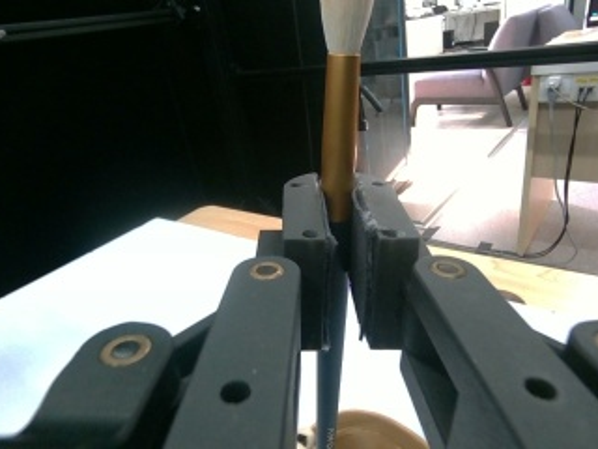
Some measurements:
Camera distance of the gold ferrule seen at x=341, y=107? 10.1 cm.
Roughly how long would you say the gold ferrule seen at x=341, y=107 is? 4.1 cm.
